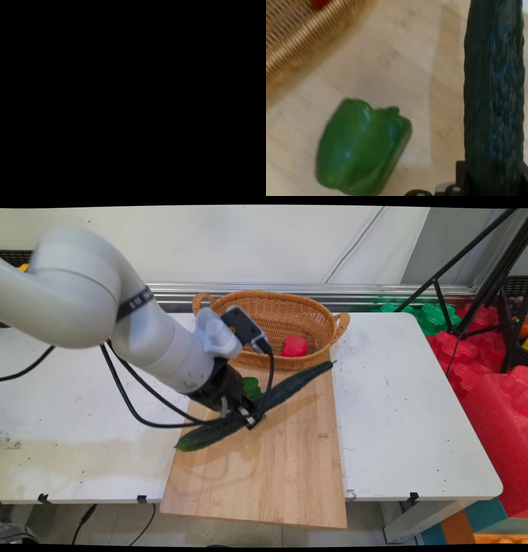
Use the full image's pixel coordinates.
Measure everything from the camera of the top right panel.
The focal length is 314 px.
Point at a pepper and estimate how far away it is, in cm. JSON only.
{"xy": [359, 148], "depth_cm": 25.2}
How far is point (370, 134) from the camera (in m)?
0.258
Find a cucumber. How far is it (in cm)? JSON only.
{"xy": [495, 104], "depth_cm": 14.3}
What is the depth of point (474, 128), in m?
0.149
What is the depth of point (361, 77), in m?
0.321
